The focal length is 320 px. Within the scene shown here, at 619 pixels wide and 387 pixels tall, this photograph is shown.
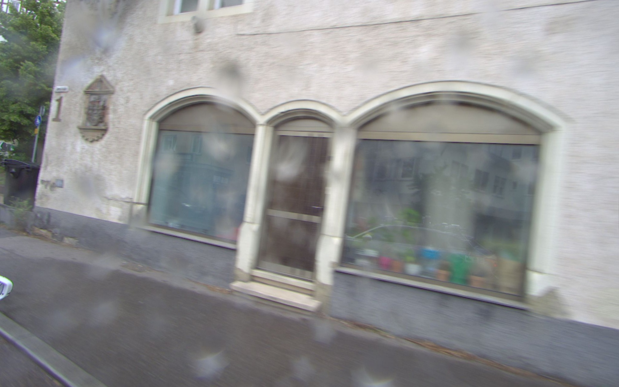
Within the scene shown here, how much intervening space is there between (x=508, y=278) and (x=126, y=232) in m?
5.75

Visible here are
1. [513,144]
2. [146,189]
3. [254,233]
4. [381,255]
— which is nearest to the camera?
[513,144]

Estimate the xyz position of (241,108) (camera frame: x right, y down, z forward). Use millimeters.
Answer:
(-1047, -1362, 4799)

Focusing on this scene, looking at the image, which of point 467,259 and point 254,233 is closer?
point 467,259

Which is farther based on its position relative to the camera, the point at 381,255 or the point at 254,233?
the point at 254,233

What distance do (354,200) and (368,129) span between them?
0.93 metres

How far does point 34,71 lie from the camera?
42.9ft

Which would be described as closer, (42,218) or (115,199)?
(115,199)

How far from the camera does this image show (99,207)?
5.81 m

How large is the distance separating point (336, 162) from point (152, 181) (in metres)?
3.44

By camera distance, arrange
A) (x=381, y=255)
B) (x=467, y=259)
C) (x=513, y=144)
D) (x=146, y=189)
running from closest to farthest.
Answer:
1. (x=513, y=144)
2. (x=467, y=259)
3. (x=381, y=255)
4. (x=146, y=189)

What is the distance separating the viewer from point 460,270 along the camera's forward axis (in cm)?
375

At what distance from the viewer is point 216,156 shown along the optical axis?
559 centimetres

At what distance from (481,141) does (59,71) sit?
7.94 metres

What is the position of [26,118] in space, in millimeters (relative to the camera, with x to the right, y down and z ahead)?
(-12151, -3451, 13597)

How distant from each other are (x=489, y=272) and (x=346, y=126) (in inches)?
94.0

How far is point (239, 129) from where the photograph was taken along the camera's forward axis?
4932 millimetres

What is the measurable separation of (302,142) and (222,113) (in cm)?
134

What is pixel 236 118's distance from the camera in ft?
16.2

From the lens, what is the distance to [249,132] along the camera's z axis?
15.8 ft

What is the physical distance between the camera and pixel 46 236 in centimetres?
633

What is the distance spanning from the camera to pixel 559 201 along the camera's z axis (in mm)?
3227

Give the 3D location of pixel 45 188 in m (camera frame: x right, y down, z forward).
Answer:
(-5.36, -0.26, 6.43)
